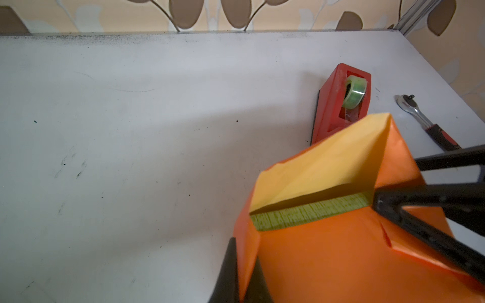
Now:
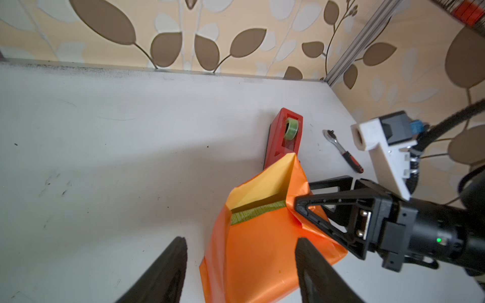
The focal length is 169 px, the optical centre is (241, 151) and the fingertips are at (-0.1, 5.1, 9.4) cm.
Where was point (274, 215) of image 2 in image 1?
[343, 221]
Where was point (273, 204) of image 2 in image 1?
[340, 200]
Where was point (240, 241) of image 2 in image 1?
[275, 261]
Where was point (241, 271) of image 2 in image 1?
out of view
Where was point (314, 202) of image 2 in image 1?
[418, 200]
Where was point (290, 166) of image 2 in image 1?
[381, 134]
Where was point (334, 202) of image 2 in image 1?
[469, 204]
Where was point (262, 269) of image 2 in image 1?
out of view
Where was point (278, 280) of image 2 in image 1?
out of view
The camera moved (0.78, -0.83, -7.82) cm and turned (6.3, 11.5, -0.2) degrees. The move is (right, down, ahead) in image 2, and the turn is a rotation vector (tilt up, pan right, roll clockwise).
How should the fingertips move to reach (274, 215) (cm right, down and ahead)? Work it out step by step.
Match in image 1: (343, 221)
Lens distortion: small
With the camera's turn undone = (343, 221) rotated by (-6.3, -11.5, 0.2) degrees = (305, 236)
Shift in x = 305 - 274 = 31 px
Pixels from centre = 305 - 241 = 64 px
Depth = (focal length * move right - pixels from centre * move ahead) / shift = (169 * 0.78 - 64 * (-7.82)) / 31 = (131.82 - (-500.48)) / 31 = 632.3 / 31 = 20.4 cm
Right of the camera: about 4.0 cm
Down from the camera: about 7.3 cm
Offset = (right, down, depth) - fingertips = (4.0, 7.3, 20.4) - (-0.1, 5.1, 9.4) = (4.1, 2.2, 11.0) cm
Is that point where the fingertips would close? no
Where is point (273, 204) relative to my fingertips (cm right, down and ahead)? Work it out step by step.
Match in image 1: (340, 200)
Lens distortion: small
With the camera's turn undone = (340, 200) rotated by (-6.3, -11.5, 0.2) degrees = (301, 216)
Shift in x = 301 - 273 = 28 px
Pixels from centre = 301 - 241 = 60 px
Depth = (focal length * move right - pixels from centre * move ahead) / shift = (169 * 0.78 - 60 * (-7.82)) / 28 = (131.82 - (-469.2)) / 28 = 601.02 / 28 = 21.5 cm
Right of the camera: about 4.0 cm
Down from the camera: about 6.3 cm
Offset = (right, down, depth) - fingertips = (4.0, 6.3, 21.5) - (-0.1, 5.1, 9.4) = (4.1, 1.2, 12.1) cm
Is that point where the fingertips would close? no
